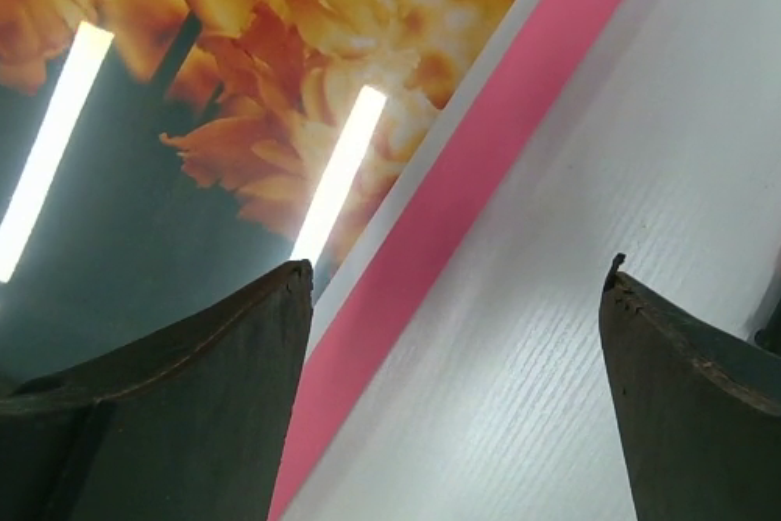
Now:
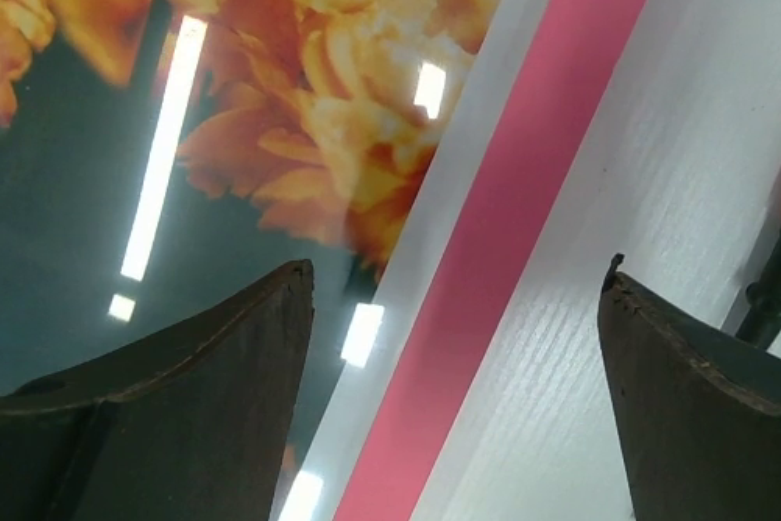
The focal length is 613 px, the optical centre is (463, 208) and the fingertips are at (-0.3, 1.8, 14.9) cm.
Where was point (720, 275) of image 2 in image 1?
[734, 320]
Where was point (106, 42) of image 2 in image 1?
[139, 44]
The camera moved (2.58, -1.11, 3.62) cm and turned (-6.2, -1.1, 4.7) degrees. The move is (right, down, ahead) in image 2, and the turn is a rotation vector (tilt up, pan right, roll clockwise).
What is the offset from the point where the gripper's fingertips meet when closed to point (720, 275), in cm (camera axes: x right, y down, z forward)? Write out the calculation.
In image 1: (734, 320)
Lens distortion: small
Corrected for the turn = (734, 320) rotated by (6.2, 1.1, -4.7) degrees = (750, 230)
Shift in y = 230 - 275 = -45 px
Pixels from centre = 230 - 208 = 22 px
Depth = (focal length · move down - pixels from centre · move ahead) / shift = (613 · (-1.11) - 22 · 3.62) / (-45) = (-680.43 - 79.64) / (-45) = -760.07 / (-45) = 16.9 cm
Right of the camera = (x - centre x) · depth / focal length = (720 - 463) · 16.9 / 613 = 7.1 cm
Down from the camera = (y - centre y) · depth / focal length = (275 - 208) · 16.9 / 613 = 1.8 cm
From the fingertips = (right, down, depth) - fingertips = (7.1, 1.8, 16.9) - (-0.3, 1.8, 14.9) = (7.4, 0.0, 2.0) cm
Between the fingers? no
